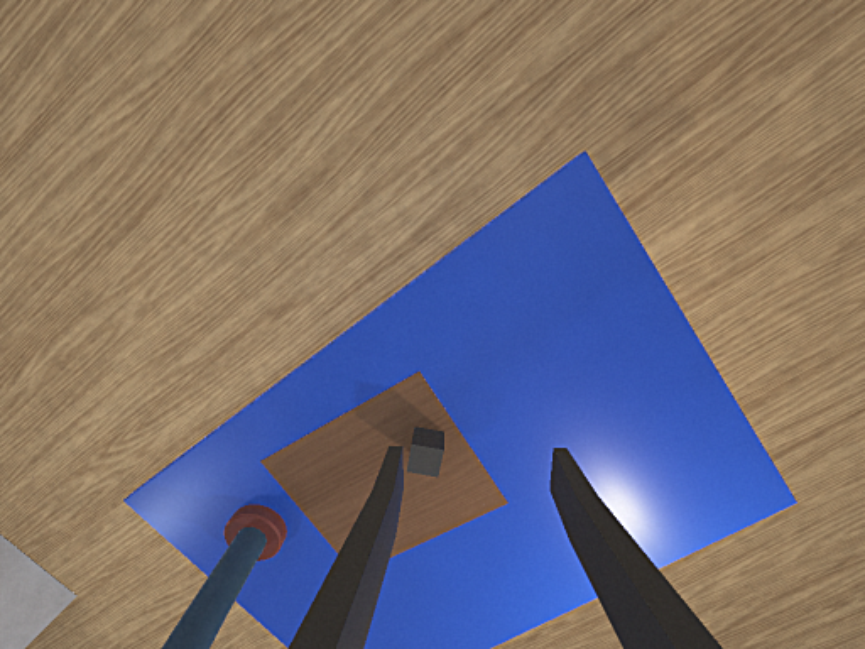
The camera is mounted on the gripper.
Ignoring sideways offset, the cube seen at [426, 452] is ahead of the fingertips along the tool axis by 10 inches.
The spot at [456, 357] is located 12 inches from the end effector's fingertips.
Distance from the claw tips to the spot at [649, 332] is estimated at 15 inches.
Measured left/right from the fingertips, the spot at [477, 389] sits 1 inch right.
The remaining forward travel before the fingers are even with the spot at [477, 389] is 12 inches.
